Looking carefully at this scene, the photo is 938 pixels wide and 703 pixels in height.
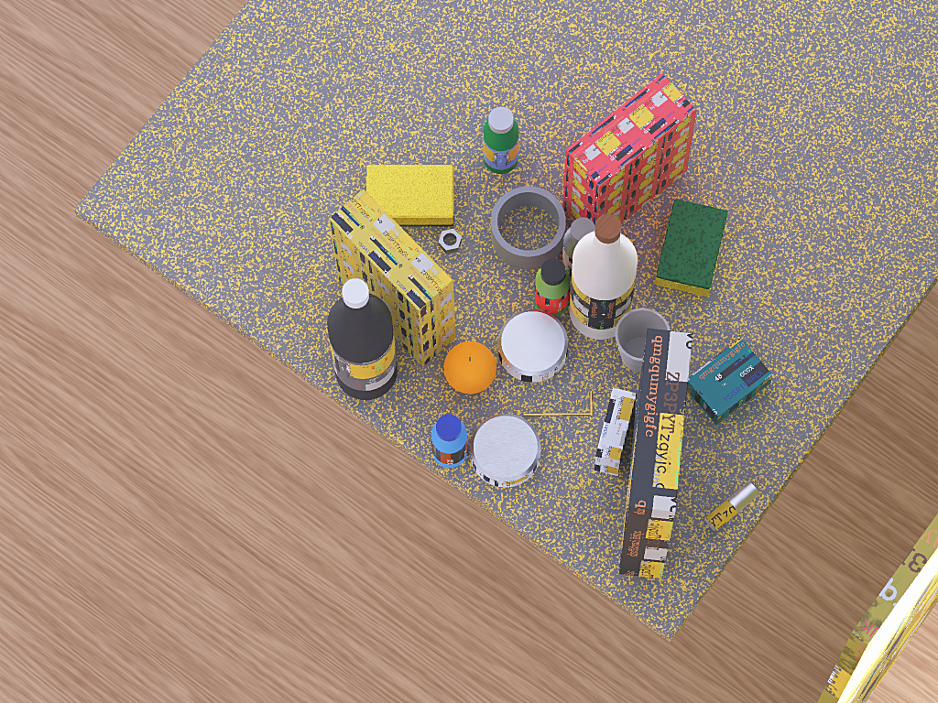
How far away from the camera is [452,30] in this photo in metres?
3.94

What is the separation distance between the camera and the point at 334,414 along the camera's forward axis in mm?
4575

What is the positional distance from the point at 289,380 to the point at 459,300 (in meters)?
0.81

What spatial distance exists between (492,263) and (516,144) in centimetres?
15.1

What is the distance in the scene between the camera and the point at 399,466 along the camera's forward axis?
14.929ft

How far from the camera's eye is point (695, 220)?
382.0 cm

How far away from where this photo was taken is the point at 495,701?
4.44m

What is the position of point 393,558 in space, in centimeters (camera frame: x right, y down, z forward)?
(-10.9, 30.0, 450.8)

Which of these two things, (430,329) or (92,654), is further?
(92,654)

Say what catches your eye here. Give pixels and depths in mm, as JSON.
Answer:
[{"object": "bottle", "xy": [602, 279], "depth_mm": 3619}, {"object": "battery", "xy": [732, 506], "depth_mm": 3722}]

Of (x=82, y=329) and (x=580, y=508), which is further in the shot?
(x=82, y=329)

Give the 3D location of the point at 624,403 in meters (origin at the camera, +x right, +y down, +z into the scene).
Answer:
(0.185, 0.062, 3.711)

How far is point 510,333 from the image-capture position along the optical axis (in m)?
3.78

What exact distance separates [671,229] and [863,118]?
0.29 meters

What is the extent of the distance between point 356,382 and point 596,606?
0.89 m

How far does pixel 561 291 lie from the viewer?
3742 mm

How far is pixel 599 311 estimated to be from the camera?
370.7 cm
